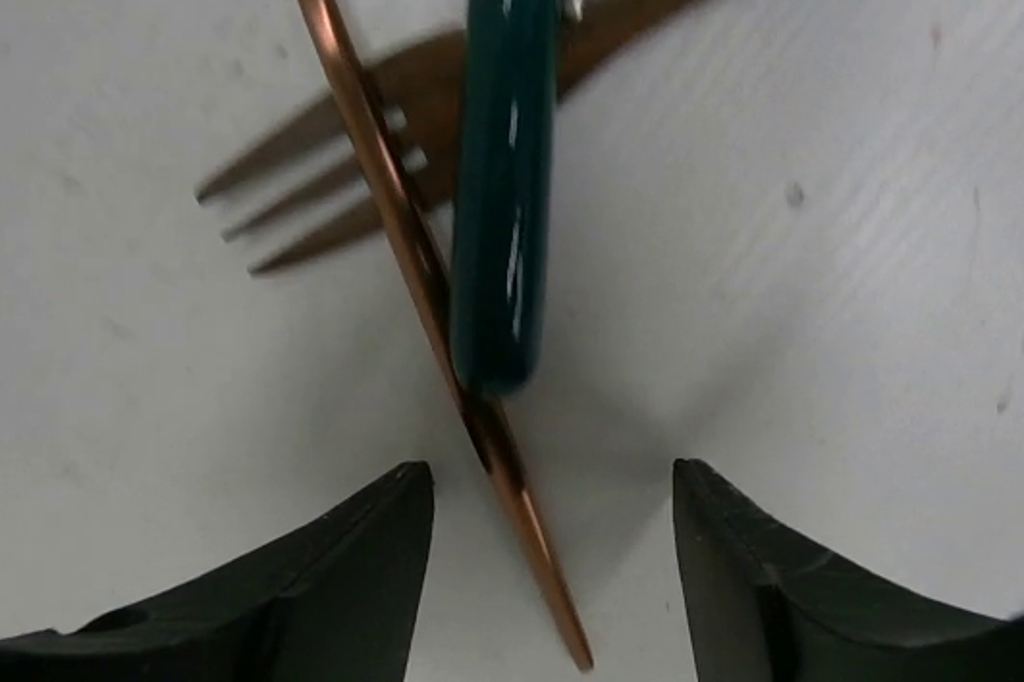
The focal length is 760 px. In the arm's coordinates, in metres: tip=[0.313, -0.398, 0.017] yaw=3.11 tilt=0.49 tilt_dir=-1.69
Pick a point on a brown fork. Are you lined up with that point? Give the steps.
Brown fork: pixel (419, 81)
Going straight down, the gripper lands at: (546, 474)
Gap right in the picture ≈ -0.018 m
Gap up in the picture ≈ 0.071 m
Picture right, in the arm's axes = (cos(yaw), sin(yaw)) = (cos(3.11), sin(3.11)) = (-1.000, 0.032)
Picture up, in the arm's axes = (-sin(yaw), cos(yaw)) = (-0.032, -1.000)
Move = gap right × picture right + gap up × picture up = -0.018 × (-1.000, 0.032) + 0.071 × (-0.032, -1.000) = (0.016, -0.072) m
Target = tip + move = (0.313, -0.398) + (0.016, -0.072) = (0.329, -0.470) m
Length of the move = √(0.016² + (-0.072)²) = 0.074 m
Lined up (within 0.02 m)? 0.074 ≥ 0.02, so no
